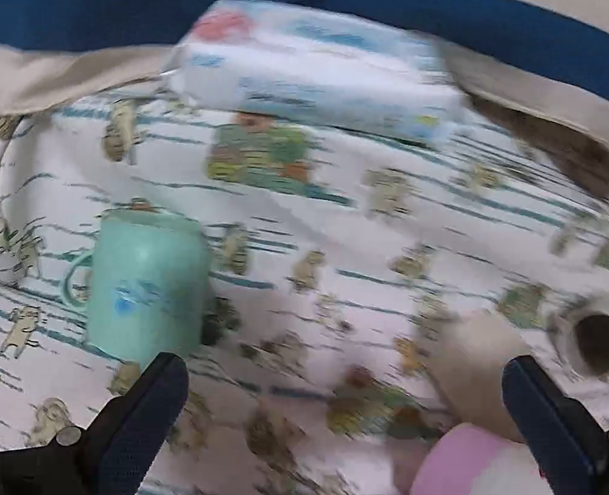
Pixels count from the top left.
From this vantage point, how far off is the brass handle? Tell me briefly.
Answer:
I can't see the brass handle here.
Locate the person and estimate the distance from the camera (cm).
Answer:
I can't tell, because I don't see any person.
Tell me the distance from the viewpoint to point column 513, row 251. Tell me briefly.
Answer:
Measured from the camera, point column 513, row 251 is 31.0 cm away.
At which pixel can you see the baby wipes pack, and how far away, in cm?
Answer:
column 321, row 80, 21.8 cm
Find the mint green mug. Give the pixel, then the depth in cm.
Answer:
column 145, row 293, 22.0 cm
